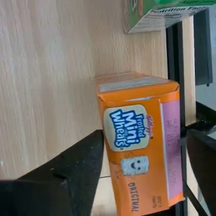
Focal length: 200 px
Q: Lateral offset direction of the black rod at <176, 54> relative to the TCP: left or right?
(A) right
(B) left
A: A
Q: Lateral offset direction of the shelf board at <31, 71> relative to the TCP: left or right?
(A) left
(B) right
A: A
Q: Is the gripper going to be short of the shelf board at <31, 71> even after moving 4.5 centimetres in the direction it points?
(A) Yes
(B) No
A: A
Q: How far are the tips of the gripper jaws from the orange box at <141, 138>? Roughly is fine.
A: 1 centimetre
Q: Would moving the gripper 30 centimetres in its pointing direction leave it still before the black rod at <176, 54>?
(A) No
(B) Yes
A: A
